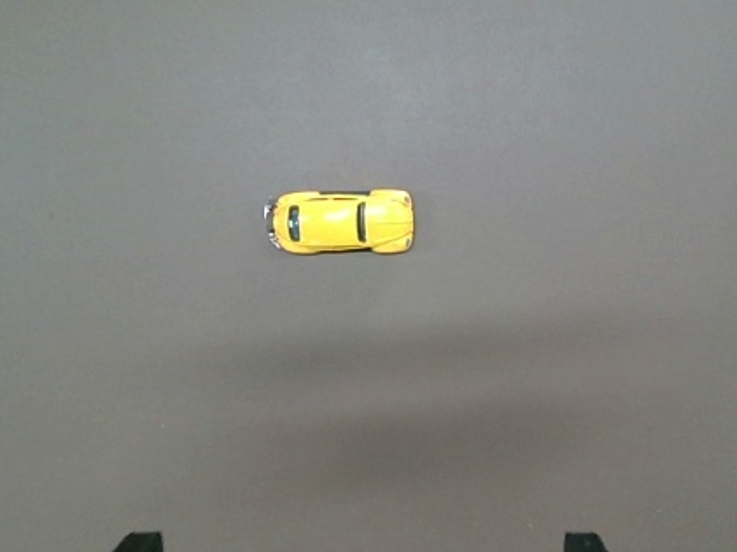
The yellow beetle car length in centimetres?
about 11cm

Across, is the yellow beetle car bigger than 3.4cm? Reply YES or NO.
YES

How far does the camera sit from the yellow beetle car in centimetres?
about 50cm

